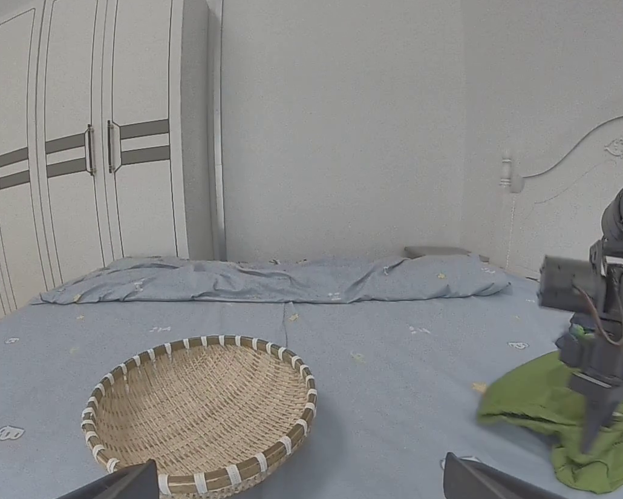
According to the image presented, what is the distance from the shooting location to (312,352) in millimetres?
579

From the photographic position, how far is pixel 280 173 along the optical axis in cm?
188.9

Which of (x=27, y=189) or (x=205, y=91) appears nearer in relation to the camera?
(x=27, y=189)

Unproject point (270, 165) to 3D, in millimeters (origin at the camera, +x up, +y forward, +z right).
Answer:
(508, 1875, -239)

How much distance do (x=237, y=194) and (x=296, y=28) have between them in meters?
1.077

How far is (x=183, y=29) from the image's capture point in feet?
4.151

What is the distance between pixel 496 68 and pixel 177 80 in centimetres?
158.7

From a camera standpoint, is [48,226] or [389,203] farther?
[389,203]

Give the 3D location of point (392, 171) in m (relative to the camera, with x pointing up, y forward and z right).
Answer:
(0.494, 1.933, 0.500)

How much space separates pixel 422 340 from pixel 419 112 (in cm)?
168.7

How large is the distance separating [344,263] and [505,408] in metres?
0.781

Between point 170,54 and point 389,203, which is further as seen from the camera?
point 389,203

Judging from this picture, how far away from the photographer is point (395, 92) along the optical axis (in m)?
1.852

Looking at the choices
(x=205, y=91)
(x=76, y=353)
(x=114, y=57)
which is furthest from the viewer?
(x=205, y=91)

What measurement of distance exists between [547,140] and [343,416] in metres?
1.401

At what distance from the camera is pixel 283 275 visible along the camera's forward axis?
95.2 centimetres

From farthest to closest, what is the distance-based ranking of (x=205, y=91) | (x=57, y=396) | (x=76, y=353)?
(x=205, y=91) > (x=76, y=353) > (x=57, y=396)

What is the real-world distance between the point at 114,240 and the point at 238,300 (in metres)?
0.891

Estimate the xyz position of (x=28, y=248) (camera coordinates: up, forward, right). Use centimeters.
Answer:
(7.2, 130.4, -148.1)

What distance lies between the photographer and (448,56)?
181.9 centimetres

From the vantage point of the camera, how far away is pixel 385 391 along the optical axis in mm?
448

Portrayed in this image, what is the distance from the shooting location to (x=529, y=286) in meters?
1.065

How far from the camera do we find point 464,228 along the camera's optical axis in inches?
77.90
